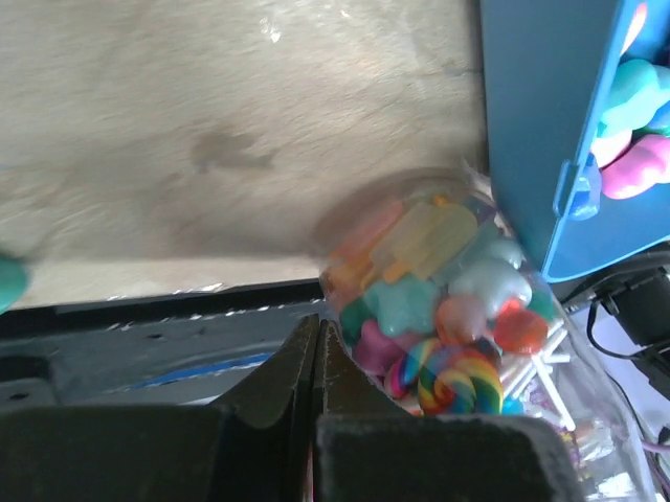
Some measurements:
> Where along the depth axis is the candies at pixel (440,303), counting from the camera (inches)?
Around 4.7 in
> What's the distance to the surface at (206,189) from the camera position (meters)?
Around 0.111 m
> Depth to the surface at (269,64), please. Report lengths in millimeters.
Around 86 mm
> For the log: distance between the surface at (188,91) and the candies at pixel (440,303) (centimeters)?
Around 8.6 cm
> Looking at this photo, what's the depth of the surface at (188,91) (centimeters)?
Around 8.5 cm
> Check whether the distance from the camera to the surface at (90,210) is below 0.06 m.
No
